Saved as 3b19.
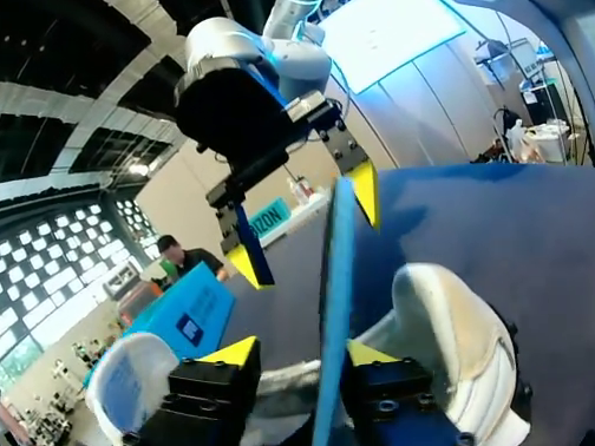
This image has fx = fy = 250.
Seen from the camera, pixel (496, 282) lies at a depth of 0.17 metres.
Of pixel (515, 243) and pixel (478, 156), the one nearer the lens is pixel (515, 243).
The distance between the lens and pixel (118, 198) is 6.58 metres.
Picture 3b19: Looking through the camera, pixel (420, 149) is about 2.05 metres away.
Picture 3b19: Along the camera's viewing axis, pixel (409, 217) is 0.42 metres out.
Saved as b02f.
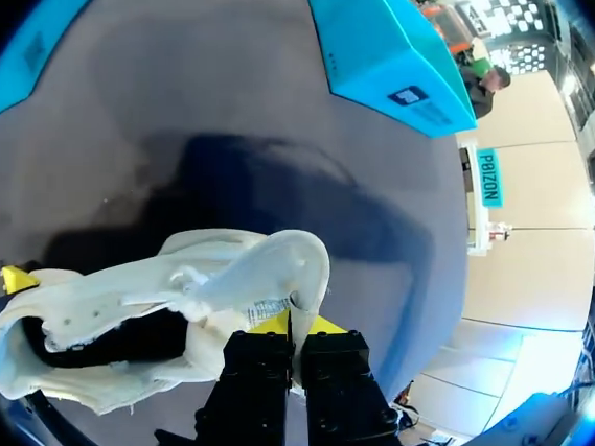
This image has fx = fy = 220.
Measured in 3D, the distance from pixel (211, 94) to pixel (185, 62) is 0.06 metres.
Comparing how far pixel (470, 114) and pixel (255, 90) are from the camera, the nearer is pixel (255, 90).
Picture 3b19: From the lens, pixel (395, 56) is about 1.39 metres away.
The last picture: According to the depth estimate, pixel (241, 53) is 0.20 metres from the camera.
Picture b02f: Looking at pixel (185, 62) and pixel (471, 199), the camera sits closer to pixel (185, 62).
